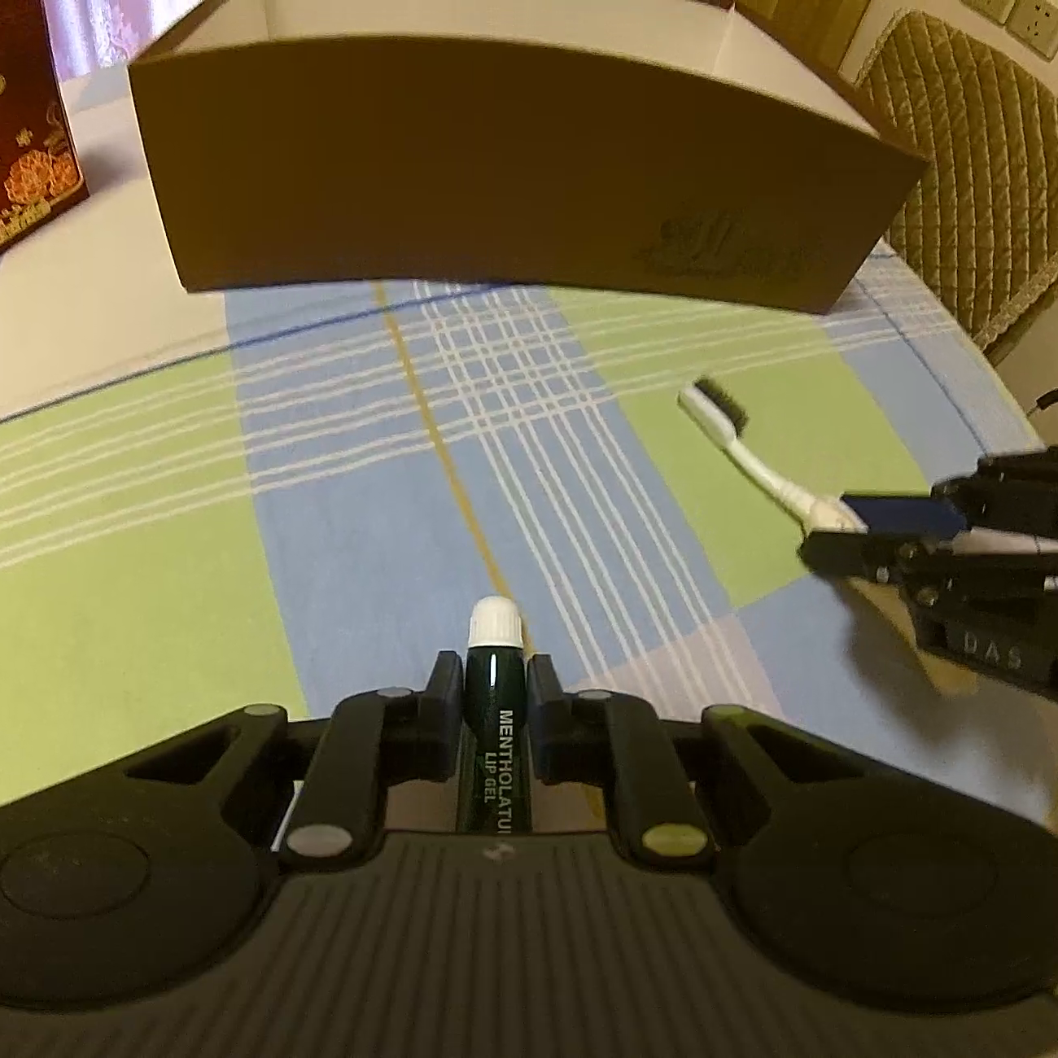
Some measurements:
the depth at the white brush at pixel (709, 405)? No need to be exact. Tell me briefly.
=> 23 centimeters.
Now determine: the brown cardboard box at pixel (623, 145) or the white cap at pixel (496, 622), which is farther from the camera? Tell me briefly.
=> The brown cardboard box, I'd say.
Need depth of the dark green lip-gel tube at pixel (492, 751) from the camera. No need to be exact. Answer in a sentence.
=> It's about 13 centimeters away.
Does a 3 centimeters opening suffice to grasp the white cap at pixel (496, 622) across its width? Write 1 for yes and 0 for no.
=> 1
